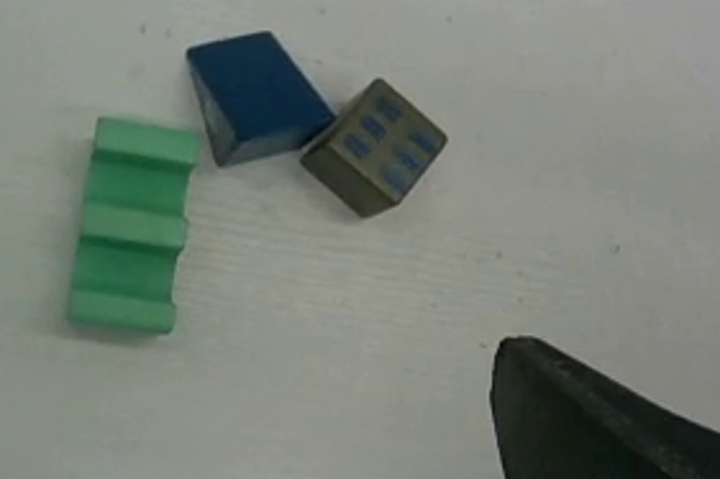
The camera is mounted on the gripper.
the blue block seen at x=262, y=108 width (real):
1.3 inches
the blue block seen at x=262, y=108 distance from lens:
11.8 inches
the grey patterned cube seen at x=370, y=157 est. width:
1.2 inches
